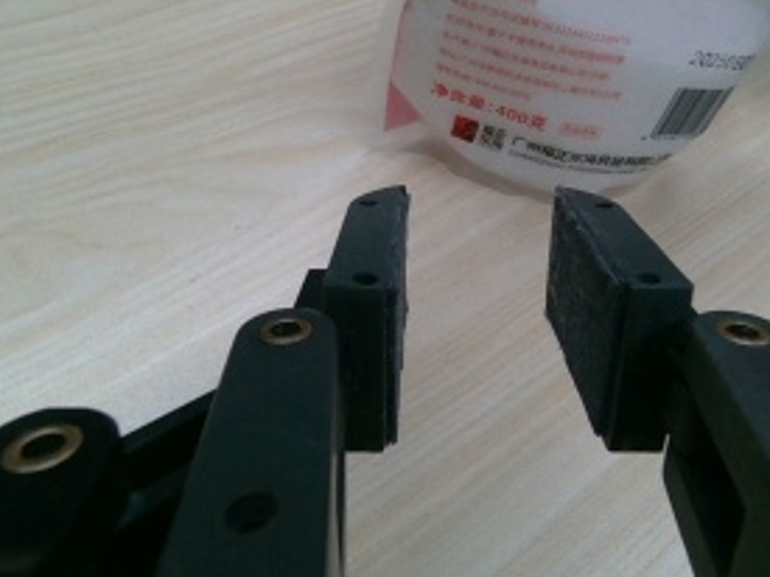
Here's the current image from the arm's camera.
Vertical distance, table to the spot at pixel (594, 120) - 4.3 cm
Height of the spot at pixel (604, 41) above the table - 6.8 cm
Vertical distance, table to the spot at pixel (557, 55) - 6.1 cm
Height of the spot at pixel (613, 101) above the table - 5.0 cm
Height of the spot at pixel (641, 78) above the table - 5.9 cm
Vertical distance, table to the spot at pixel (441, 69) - 4.2 cm
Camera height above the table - 16.1 cm
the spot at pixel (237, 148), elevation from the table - 0.0 cm
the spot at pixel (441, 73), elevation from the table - 4.1 cm
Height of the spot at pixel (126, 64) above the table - 0.0 cm
